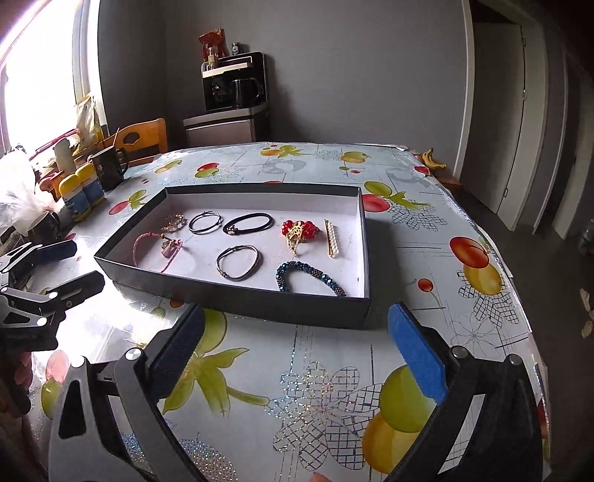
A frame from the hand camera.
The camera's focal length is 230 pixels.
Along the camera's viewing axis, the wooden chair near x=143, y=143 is 27 inches out.
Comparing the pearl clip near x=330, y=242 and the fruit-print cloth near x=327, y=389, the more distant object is the pearl clip.
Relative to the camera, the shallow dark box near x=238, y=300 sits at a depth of 7 inches.
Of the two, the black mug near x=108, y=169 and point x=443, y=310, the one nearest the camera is point x=443, y=310.
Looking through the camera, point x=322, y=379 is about 5 inches away.
